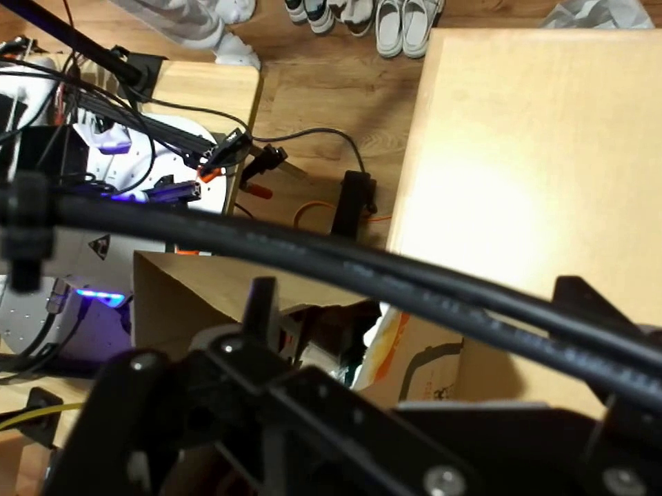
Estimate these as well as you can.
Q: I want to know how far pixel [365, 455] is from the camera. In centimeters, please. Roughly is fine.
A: It's roughly 8 centimeters from the lens.
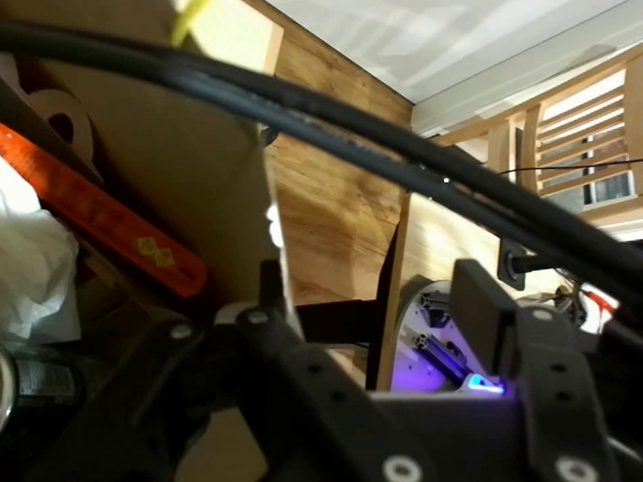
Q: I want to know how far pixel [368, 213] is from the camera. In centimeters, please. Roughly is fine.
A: It's roughly 185 centimeters from the lens.
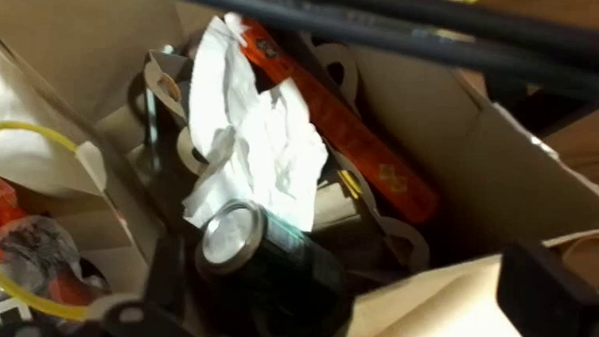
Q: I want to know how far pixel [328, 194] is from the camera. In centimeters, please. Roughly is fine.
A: It's roughly 44 centimeters from the lens.
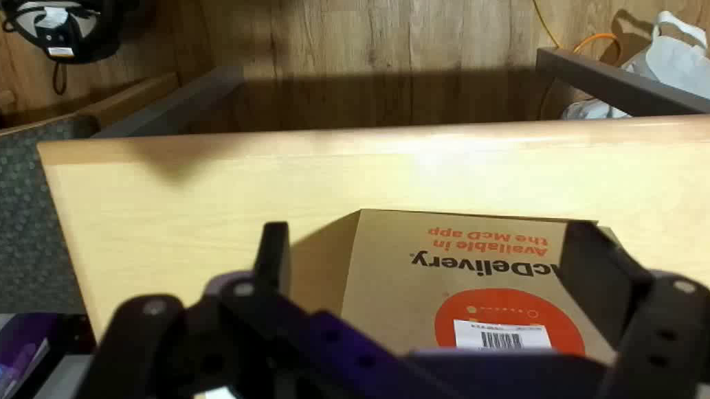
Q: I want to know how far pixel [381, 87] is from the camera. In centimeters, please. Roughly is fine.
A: It's roughly 132 centimeters from the lens.
